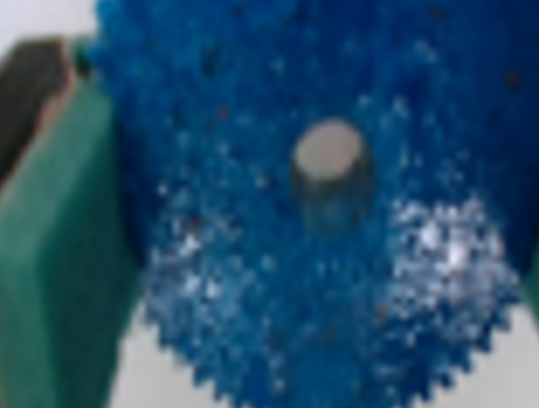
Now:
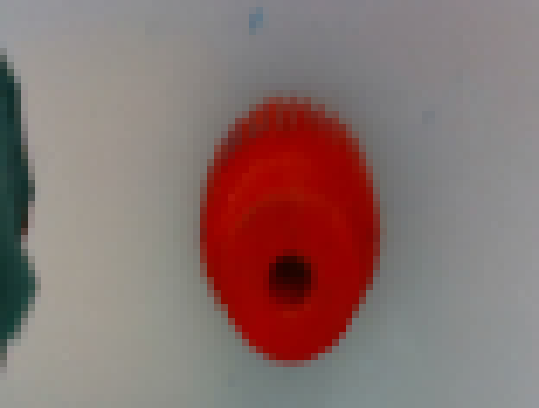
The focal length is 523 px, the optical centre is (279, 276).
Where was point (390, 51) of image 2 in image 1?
out of view
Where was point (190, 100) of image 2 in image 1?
out of view
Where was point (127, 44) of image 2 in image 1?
out of view
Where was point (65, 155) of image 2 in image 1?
out of view
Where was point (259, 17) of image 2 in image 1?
out of view
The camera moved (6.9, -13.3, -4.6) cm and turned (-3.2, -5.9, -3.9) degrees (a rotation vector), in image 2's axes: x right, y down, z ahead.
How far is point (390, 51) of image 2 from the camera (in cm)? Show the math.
Same point in image 1: out of view, so can't triangulate
Depth ≈ 22.7 cm
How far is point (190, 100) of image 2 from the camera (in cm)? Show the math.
Same point in image 1: out of view, so can't triangulate
Depth ≈ 24.0 cm
